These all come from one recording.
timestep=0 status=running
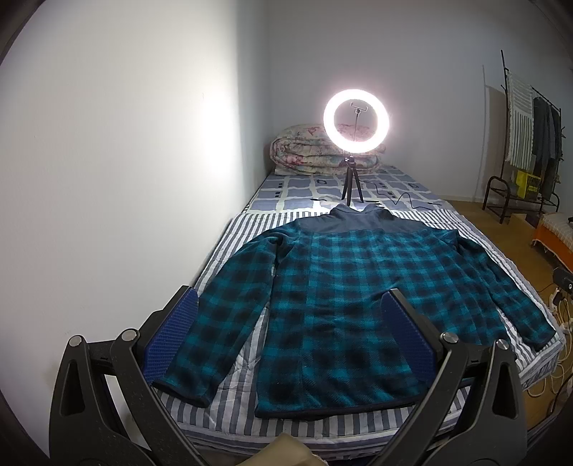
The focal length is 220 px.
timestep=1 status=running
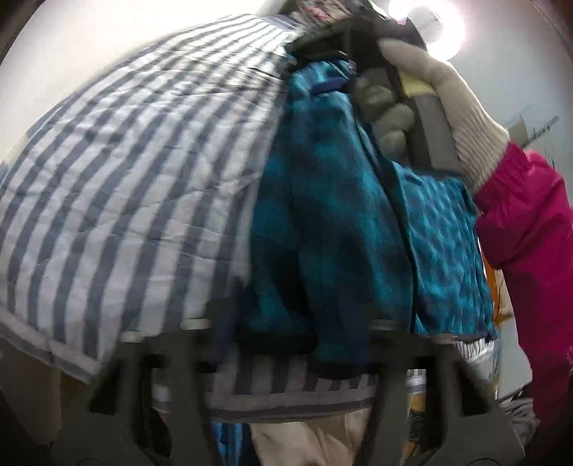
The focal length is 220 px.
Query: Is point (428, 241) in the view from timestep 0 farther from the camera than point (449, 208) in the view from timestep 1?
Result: Yes.
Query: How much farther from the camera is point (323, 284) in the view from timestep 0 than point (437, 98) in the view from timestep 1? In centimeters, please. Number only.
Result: 34.2
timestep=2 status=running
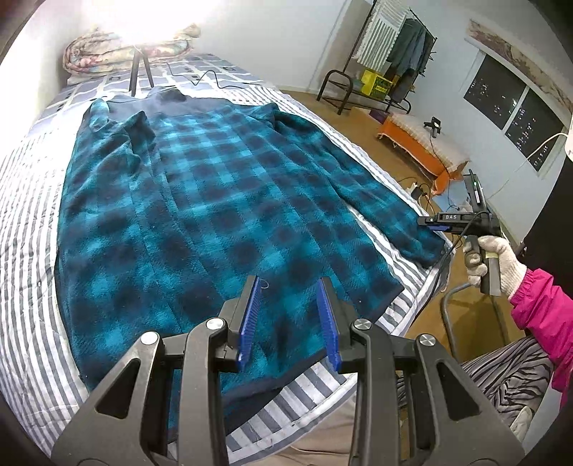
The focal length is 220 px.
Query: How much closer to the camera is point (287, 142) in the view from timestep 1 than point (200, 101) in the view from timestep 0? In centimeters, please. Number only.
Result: 31.7
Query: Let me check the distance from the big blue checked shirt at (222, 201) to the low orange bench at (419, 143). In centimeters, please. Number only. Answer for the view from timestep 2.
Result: 173.0
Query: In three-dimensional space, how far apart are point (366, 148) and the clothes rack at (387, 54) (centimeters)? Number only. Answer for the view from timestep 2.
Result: 135.7
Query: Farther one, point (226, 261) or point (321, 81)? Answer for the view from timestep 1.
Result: point (321, 81)
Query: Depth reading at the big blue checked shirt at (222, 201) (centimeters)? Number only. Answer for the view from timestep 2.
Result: 27.6
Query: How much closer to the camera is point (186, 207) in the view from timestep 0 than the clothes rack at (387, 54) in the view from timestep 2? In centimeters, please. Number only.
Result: 111.8
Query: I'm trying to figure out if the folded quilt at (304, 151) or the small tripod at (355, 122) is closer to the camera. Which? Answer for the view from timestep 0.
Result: small tripod
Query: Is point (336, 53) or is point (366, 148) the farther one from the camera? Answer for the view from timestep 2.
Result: point (336, 53)
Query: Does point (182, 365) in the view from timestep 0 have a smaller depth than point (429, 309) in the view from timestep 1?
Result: No.
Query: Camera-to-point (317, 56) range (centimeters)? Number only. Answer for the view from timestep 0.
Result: 142.9
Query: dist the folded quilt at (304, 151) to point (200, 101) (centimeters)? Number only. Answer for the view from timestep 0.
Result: 88.9
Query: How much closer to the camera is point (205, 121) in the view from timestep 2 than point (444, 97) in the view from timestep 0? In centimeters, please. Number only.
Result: 102.5
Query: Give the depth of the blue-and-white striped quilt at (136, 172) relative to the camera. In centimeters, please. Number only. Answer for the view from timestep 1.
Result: 11.4
